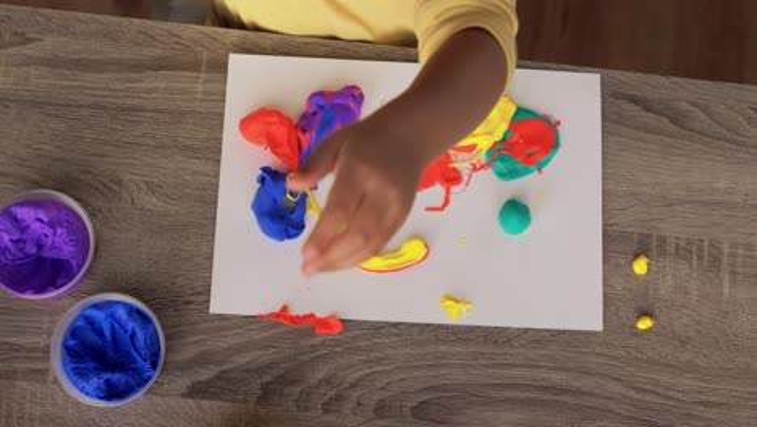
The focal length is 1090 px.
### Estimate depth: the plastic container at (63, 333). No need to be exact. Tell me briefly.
Its depth is about 30 in.

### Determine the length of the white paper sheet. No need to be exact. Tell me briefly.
I'd guess 11 in.

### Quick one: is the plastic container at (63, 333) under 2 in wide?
no

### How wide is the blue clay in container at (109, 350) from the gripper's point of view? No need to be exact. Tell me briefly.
Roughly 3 in.

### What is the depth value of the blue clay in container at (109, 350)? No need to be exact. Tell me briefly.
30 in.

